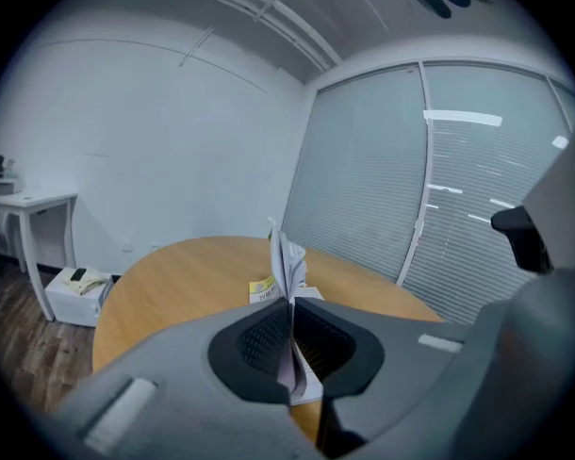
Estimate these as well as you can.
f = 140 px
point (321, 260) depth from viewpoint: 69.3 cm
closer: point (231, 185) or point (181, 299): point (181, 299)
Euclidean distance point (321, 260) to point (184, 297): 59.9 cm
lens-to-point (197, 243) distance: 50.8 cm
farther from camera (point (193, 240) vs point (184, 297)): point (193, 240)
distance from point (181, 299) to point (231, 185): 126.5 cm
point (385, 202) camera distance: 76.5 cm
